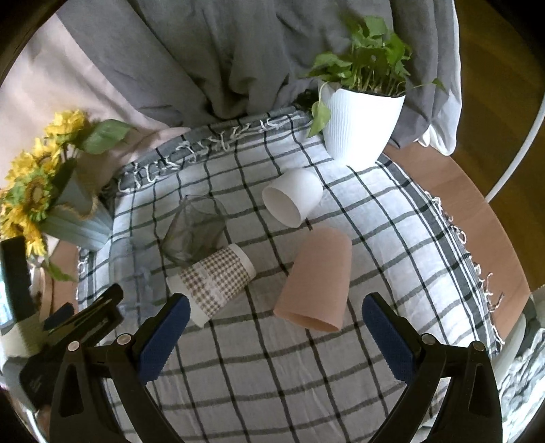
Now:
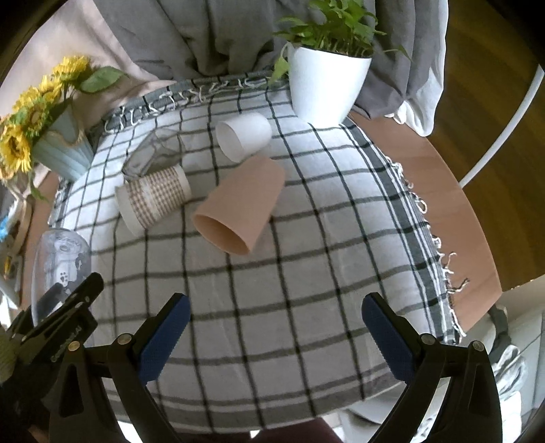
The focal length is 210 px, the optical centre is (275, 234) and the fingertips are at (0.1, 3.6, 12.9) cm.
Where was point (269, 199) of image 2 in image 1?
[345, 275]
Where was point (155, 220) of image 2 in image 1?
[220, 307]
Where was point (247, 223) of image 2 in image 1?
[333, 307]
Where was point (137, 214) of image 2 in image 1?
[200, 305]
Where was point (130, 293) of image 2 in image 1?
[207, 380]
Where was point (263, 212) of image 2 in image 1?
[344, 291]
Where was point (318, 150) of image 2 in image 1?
[366, 198]
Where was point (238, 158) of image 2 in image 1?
[295, 224]
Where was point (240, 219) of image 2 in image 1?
[326, 305]
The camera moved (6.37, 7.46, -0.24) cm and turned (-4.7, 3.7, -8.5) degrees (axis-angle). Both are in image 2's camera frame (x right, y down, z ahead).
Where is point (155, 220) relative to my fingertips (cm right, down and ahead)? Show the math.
In image 1: (220, 307)
Lens distortion: too large to triangulate
Estimated depth ≈ 23.6 cm
Right of the camera ≈ -15.3 cm
Down from the camera ≈ -1.7 cm
Offset = (right, down, depth) − fingertips = (-15.3, -1.7, 23.6) − (0.1, 3.6, 12.9) = (-15.4, -5.3, 10.7) cm
Would the fingertips close on that exact spot? no
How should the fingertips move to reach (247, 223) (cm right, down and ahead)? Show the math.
In image 1: (333, 307)
Lens distortion: too large to triangulate
Estimated depth ≈ 19.6 cm
Right of the camera = (x − centre x) × depth / focal length = (247 − 275) × 19.6 / 210 = -2.6 cm
Down from the camera = (y − centre y) × depth / focal length = (223 − 234) × 19.6 / 210 = -1.0 cm
Offset = (right, down, depth) − fingertips = (-2.6, -1.0, 19.6) − (0.1, 3.6, 12.9) = (-2.7, -4.6, 6.7) cm
Would the fingertips close on that exact spot? no
